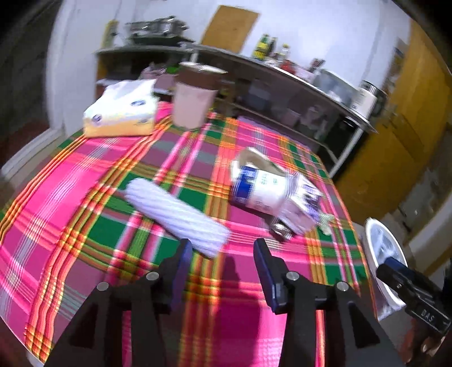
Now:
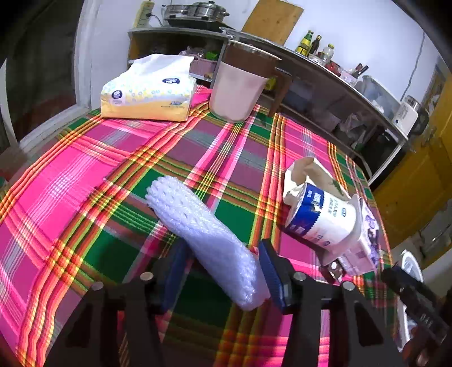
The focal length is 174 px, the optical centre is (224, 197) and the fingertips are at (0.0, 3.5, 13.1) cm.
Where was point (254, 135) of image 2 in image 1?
[208, 138]
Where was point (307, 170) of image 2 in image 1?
[250, 159]
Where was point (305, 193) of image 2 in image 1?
[243, 173]
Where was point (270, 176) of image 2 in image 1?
[220, 167]
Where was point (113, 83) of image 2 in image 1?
[92, 109]
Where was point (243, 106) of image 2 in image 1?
[197, 116]
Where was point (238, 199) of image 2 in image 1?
[195, 186]
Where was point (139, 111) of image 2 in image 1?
[116, 130]
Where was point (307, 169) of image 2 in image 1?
[249, 157]
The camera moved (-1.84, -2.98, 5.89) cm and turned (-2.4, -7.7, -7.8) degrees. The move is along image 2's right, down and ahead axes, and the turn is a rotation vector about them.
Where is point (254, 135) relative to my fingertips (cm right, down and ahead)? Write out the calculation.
Match in image 1: (208, 138)
Lens distortion: too large to triangulate
Estimated depth ≈ 26.6 cm
Right of the camera ≈ 4.9 cm
Down from the camera ≈ -10.0 cm
Offset = (right, down, depth) − fingertips = (4.9, -10.0, 26.6) − (0.0, 3.5, 13.1) = (4.9, -13.5, 13.5) cm
Between the fingers? no
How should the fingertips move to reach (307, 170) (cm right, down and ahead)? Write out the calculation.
Match in image 1: (250, 159)
Lens distortion: too large to triangulate
Estimated depth ≈ 18.1 cm
Right of the camera ≈ 9.5 cm
Down from the camera ≈ -3.1 cm
Offset = (right, down, depth) − fingertips = (9.5, -3.1, 18.1) − (0.0, 3.5, 13.1) = (9.5, -6.6, 5.0) cm
Between the fingers? no
